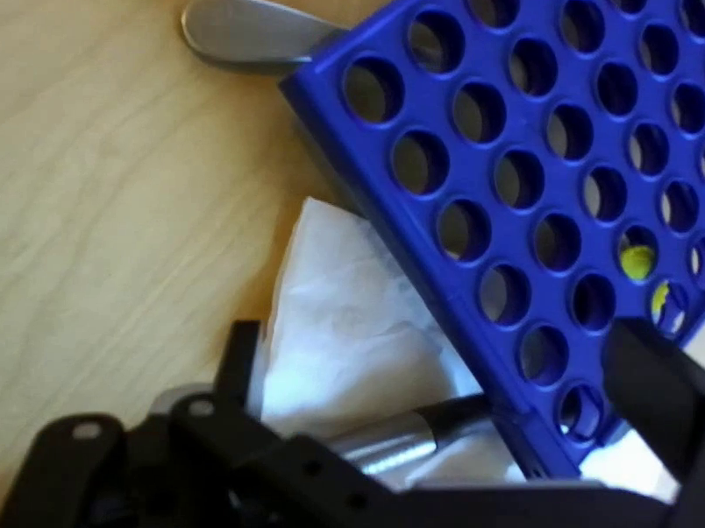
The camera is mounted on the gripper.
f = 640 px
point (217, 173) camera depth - 243 millimetres
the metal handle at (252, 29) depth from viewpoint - 240 millimetres
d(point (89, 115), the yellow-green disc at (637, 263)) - 237 millimetres
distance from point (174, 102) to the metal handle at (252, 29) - 41 millimetres
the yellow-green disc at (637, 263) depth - 294 millimetres
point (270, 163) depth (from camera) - 253 millimetres
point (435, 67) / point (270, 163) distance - 75 millimetres
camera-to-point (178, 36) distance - 230 millimetres
